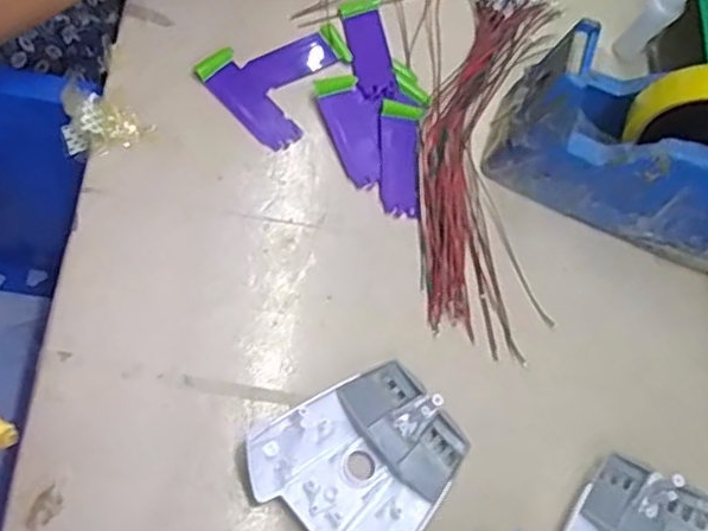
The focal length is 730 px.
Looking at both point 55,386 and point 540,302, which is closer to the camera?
point 55,386

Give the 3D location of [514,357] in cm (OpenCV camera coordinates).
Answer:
(9.6, 5.6, 45.2)

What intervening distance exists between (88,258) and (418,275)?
0.199 metres

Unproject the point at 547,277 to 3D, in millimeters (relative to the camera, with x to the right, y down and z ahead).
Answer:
(121, 8, 476)

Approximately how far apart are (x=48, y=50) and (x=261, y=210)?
0.258 m

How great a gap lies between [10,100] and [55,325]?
0.184 m

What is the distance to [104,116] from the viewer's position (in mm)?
445

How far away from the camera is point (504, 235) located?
47.9cm

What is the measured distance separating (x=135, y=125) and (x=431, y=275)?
210mm

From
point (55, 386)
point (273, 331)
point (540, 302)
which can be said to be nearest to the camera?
point (55, 386)

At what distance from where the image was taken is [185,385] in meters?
0.398

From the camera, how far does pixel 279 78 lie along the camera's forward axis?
0.487 meters

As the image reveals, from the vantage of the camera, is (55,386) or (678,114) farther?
(678,114)

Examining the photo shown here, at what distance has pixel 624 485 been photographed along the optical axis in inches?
16.75

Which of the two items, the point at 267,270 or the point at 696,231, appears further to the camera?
the point at 696,231

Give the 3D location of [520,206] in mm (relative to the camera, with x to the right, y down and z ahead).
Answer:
(107, -38, 491)

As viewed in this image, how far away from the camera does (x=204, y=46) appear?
0.487 m

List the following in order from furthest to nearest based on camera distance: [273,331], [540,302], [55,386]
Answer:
[540,302], [273,331], [55,386]

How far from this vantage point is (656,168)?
44.2cm

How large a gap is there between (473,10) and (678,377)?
0.948ft

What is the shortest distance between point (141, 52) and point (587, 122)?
0.300 metres

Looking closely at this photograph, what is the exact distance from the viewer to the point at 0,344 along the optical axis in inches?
29.56

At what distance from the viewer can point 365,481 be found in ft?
1.306
